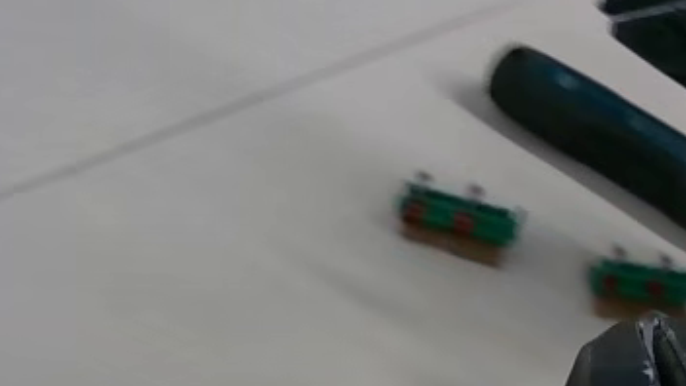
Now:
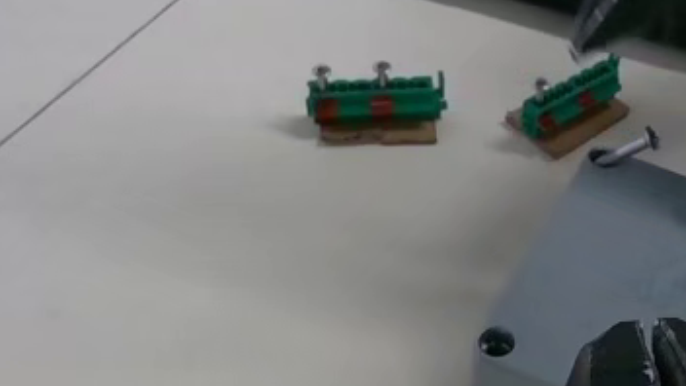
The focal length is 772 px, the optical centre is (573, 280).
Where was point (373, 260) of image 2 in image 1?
[424, 355]
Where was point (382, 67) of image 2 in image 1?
[476, 190]
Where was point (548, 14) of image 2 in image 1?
[621, 191]
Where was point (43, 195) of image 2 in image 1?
[149, 207]
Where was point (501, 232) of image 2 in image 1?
[542, 367]
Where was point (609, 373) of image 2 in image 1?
on the gripper
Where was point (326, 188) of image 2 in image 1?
[397, 279]
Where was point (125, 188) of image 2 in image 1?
[222, 223]
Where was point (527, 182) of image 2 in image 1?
[573, 329]
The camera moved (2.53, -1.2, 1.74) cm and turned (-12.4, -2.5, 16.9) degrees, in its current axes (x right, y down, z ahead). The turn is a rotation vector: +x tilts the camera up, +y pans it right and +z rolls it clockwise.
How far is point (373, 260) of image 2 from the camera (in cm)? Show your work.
Same point in image 1: (424, 355)
Lens distortion: small
Corrected for the turn = (424, 355) rotated by (12.4, 2.5, -16.9) degrees = (462, 225)
Parallax in x = 462 - 373 = 89 px
Pixels from centre = 462 - 573 = -111 px
Depth = (focal length · move right - pixels from centre · move ahead) / parallax = (772 · 2.53 - (-111) · 1.74) / 89 = (1953.16 - (-193.14)) / 89 = 2146.3 / 89 = 24.1 cm
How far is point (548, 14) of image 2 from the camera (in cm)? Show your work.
Same point in image 1: (621, 191)
Lens distortion: small
Corrected for the turn = (621, 191) rotated by (12.4, 2.5, -16.9) degrees = (603, 0)
Parallax in x = 603 - 548 = 55 px
Pixels from centre = 603 - 573 = 30 px
Depth = (focal length · move right - pixels from centre · move ahead) / parallax = (772 · 2.53 - 30 · 1.74) / 55 = (1953.16 - 52.2) / 55 = 1900.96 / 55 = 34.6 cm
